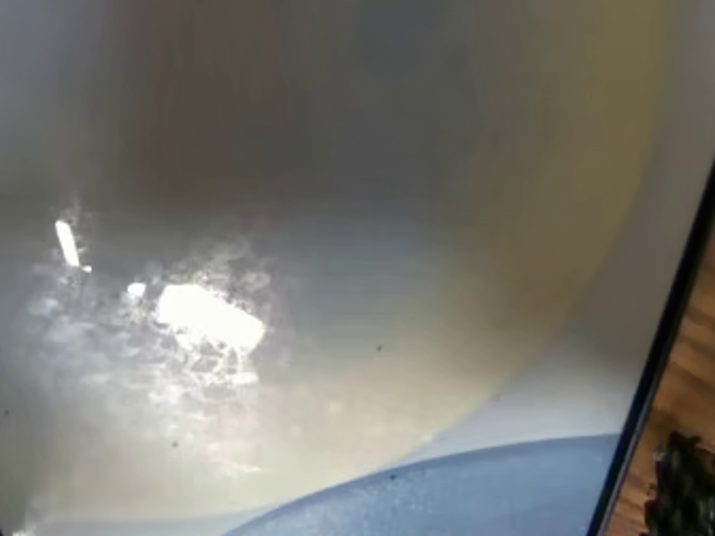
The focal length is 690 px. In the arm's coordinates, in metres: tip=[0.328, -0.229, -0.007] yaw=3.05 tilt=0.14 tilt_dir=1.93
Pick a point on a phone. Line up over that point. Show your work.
Phone: at (284, 107)
Going straight down, the gripper lands at: (324, 477)
Error right in the image ≈ -0.004 m
Error up in the image ≈ 0.056 m
Image right, in the arm's axes = (cos(yaw), sin(yaw)) = (cos(3.05), sin(3.05)) = (-0.996, 0.091)
Image up, in the arm's axes = (-sin(yaw), cos(yaw)) = (-0.091, -0.996)
Move = error right × image right + error up × image up = -0.004 × (-0.996, 0.091) + 0.056 × (-0.091, -0.996) = (-0.001, -0.056) m
Target = tip + move = (0.328, -0.229) + (-0.001, -0.056) = (0.327, -0.285) m
Length of the move = √((-0.001)² + (-0.056)²) = 0.056 m
Lined up before moving (within 0.02 m)? 0.056 ≥ 0.02, so no
